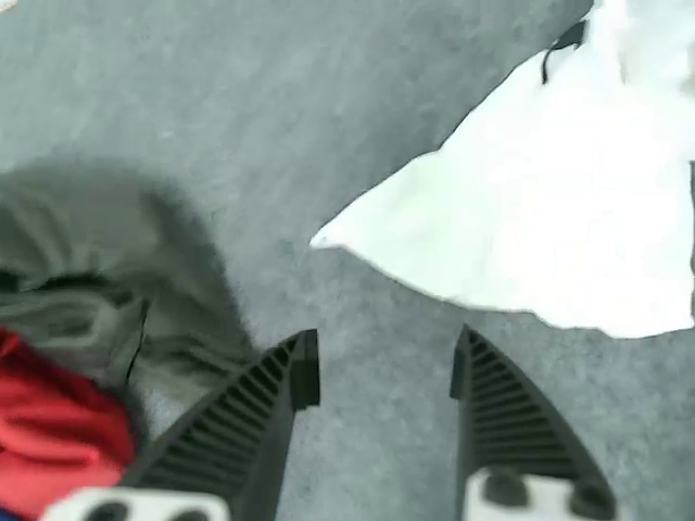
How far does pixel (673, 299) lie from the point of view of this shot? 10.2 inches
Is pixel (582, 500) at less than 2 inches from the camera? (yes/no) No
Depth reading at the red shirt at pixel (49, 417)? 10.3 inches
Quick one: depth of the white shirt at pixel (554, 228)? 10.9 inches
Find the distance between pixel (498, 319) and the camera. 11.5 inches
